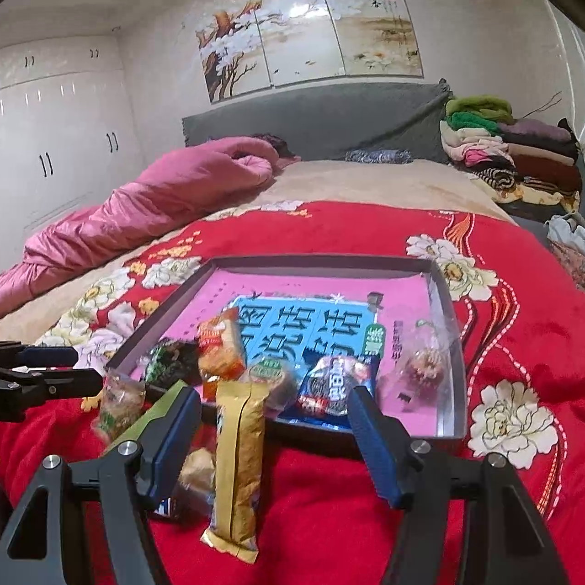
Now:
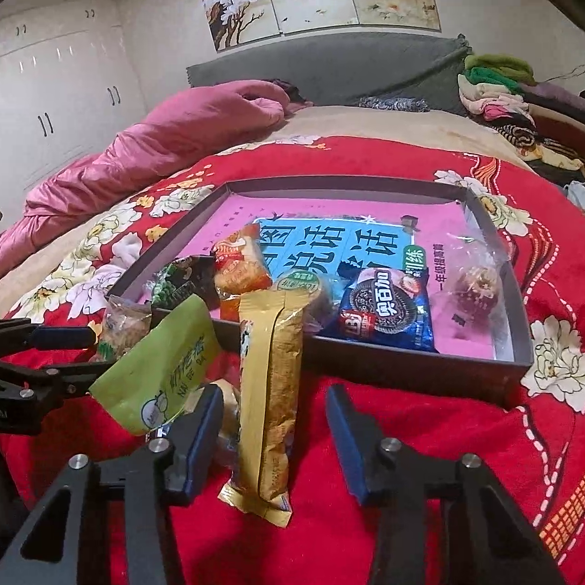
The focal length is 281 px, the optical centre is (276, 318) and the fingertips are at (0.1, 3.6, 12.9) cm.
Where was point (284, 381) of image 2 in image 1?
[249, 453]
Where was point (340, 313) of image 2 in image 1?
[298, 397]
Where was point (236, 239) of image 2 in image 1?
[217, 322]
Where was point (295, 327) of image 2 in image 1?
[257, 413]
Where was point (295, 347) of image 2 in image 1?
[258, 428]
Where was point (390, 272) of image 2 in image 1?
[345, 360]
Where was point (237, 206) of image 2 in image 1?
[221, 282]
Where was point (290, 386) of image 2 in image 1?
[254, 457]
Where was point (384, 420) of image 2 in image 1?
[328, 485]
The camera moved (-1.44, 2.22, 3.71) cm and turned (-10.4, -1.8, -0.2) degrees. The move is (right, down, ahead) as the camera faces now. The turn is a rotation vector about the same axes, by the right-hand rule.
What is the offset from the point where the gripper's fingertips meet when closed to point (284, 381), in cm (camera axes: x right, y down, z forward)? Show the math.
In image 1: (249, 453)
Lens distortion: too large to triangulate
Depth by eye: about 12.2 cm
Right of the camera = (x - centre x) * depth / focal length = (284 - 276) * 12.2 / 281 = 0.3 cm
Down from the camera = (y - centre y) * depth / focal length = (381 - 318) * 12.2 / 281 = 2.7 cm
From the fingertips = (right, down, depth) - fingertips = (0.3, 2.7, 12.2) - (0.1, 3.6, 12.9) = (0.2, -0.9, -0.7) cm
If I closed now, would that point be between the fingertips? maybe
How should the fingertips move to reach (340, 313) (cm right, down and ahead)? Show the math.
In image 1: (298, 397)
Lens distortion: small
Without the rotation = (298, 397) rotated by (10.4, 1.8, 0.2) degrees = (306, 344)
Disparity in x = 306 - 340 = -34 px
Pixels from centre = 306 - 276 = 30 px
Depth = (focal length * move right - pixels from centre * move ahead) / disparity = (281 * (-1.44) - 30 * 3.71) / (-34) = (-404.64 - 111.3) / (-34) = -515.94 / (-34) = 15.2 cm
Right of the camera = (x - centre x) * depth / focal length = (340 - 276) * 15.2 / 281 = 3.5 cm
Down from the camera = (y - centre y) * depth / focal length = (313 - 318) * 15.2 / 281 = -0.3 cm
From the fingertips = (right, down, depth) - fingertips = (3.5, -0.3, 15.2) - (0.1, 3.6, 12.9) = (3.4, -3.9, 2.3) cm
If I closed now, would that point be between the fingertips? no
